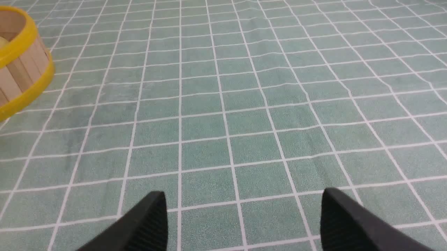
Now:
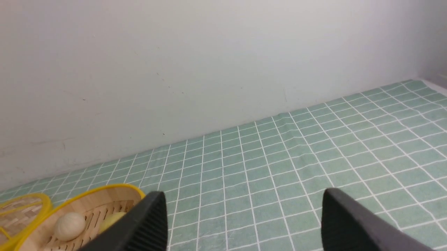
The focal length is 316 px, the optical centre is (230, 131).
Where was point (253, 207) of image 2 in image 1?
[182, 62]
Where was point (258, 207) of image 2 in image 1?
[189, 63]
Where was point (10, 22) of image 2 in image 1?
out of view
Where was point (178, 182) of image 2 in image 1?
[91, 27]
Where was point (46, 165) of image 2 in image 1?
out of view
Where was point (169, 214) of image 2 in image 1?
[71, 58]
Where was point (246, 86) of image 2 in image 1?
out of view
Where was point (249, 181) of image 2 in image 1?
[182, 36]
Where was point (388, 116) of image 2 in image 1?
out of view
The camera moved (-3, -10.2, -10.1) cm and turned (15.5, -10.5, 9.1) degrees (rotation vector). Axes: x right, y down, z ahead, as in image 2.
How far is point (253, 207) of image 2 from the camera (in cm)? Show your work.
In image 1: (182, 62)
Lens distortion: small
Corrected for the turn = (182, 62) rotated by (-15.5, 10.5, -9.1) degrees = (237, 152)
Shift in y = 152 - 207 = -55 px
Pixels from centre = 152 - 131 = 21 px
Depth = (focal length × move down - pixels from centre × move ahead) / shift = (316 × (-10.2) - 21 × (-10.1)) / (-55) = (-3223.2 - (-212.1)) / (-55) = -3011.1 / (-55) = 54.7 cm
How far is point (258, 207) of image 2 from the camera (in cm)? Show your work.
In image 1: (189, 63)
Lens distortion: small
Corrected for the turn = (189, 63) rotated by (-15.5, 10.5, -9.1) degrees = (244, 152)
Shift in y = 152 - 207 = -55 px
Pixels from centre = 152 - 131 = 21 px
Depth = (focal length × move down - pixels from centre × move ahead) / shift = (316 × (-10.2) - 21 × (-10.1)) / (-55) = (-3223.2 - (-212.1)) / (-55) = -3011.1 / (-55) = 54.7 cm
